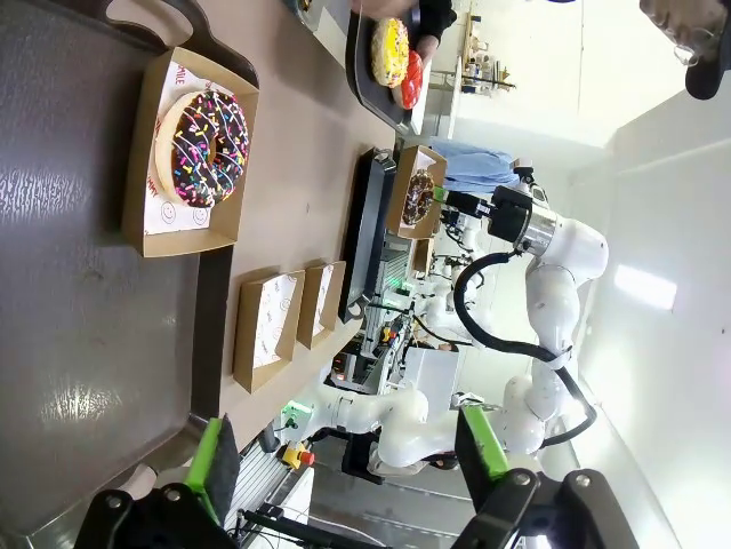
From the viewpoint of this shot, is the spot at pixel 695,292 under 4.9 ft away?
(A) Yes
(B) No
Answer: (B)
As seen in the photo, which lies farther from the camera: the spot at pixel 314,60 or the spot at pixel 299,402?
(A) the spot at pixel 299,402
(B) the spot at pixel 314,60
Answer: (A)
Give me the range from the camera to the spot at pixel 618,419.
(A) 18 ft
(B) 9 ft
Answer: (B)
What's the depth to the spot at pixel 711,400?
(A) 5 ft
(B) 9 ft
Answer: (A)
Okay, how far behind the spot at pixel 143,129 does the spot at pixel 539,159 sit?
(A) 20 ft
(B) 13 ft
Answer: (B)
